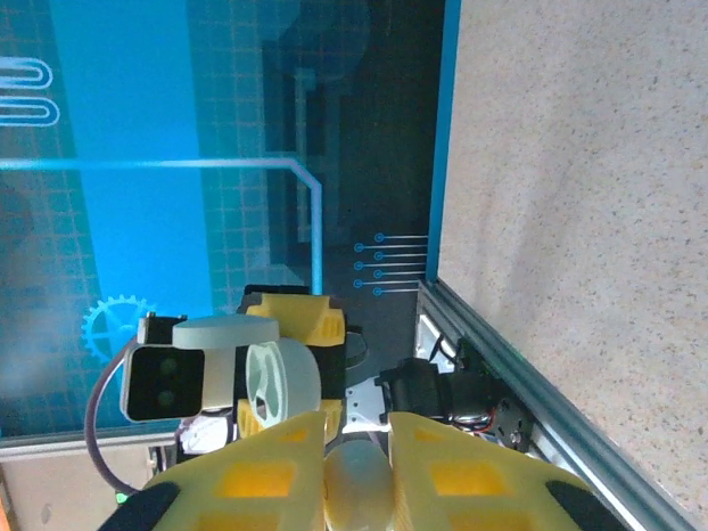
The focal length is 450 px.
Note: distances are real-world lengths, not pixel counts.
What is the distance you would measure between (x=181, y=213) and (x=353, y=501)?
76.0 centimetres

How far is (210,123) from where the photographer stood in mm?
735

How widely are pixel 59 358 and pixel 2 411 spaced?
157 millimetres

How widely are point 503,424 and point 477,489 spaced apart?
530 mm

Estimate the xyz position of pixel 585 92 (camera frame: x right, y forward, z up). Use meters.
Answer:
(0.213, 0.408, 0.159)

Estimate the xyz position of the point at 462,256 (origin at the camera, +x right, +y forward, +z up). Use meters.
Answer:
(0.168, 0.689, 0.013)

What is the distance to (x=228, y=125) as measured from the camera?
2.432 feet

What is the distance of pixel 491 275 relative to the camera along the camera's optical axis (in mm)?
599

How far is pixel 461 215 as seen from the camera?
0.689 m

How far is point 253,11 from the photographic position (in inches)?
27.36

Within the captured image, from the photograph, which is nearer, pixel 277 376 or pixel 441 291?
pixel 277 376

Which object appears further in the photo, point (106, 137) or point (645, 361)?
point (106, 137)

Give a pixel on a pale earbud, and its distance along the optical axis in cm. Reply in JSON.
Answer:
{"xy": [357, 491], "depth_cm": 8.6}

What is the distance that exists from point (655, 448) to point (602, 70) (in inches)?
12.46

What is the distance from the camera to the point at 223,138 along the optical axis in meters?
0.746

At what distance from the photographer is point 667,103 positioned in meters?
0.324

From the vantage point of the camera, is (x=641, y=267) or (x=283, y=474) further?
(x=641, y=267)

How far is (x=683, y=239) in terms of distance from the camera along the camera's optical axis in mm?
315
